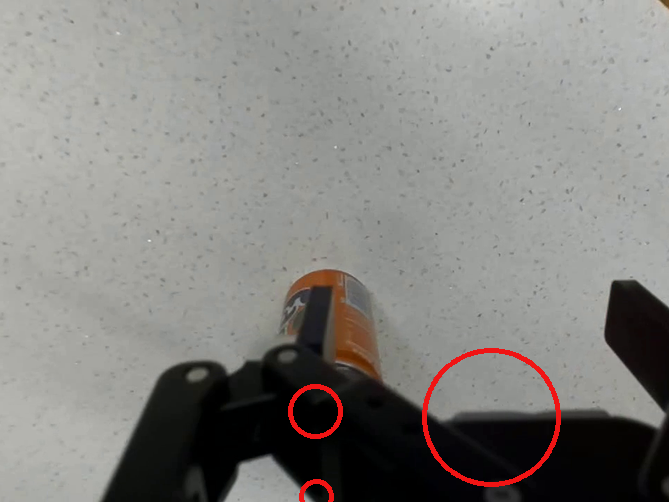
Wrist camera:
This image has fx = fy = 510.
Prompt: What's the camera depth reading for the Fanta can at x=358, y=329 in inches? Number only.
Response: 10.8

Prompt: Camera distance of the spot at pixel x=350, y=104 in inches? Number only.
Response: 11.5

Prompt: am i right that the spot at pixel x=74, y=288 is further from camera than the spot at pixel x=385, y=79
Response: yes

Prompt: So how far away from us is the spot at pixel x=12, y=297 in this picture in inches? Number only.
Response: 13.2

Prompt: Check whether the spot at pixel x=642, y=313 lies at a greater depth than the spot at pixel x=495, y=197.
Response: no

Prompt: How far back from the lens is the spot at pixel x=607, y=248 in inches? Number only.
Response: 13.0

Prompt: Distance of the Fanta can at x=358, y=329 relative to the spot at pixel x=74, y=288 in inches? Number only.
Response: 7.3

